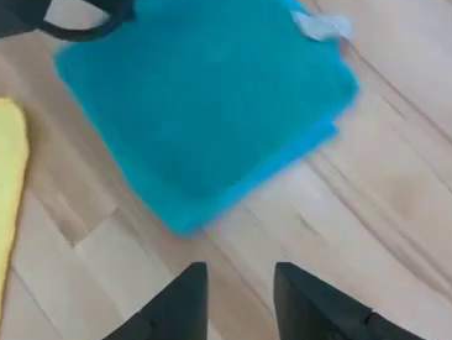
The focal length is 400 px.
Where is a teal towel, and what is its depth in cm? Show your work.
Position in the image: (214, 94)
Edge pixels: (111, 150), (293, 22)
Apparent size = √((293 - 111)² + (150 - 22)²) = 223 px
Actual size ≈ 15.1 cm
Depth = focal length · actual size / apparent size = 400 · 15.1 / 223 = 27.1 cm
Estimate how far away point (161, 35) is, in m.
0.285
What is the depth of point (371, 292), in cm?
23.5
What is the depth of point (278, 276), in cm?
10.0
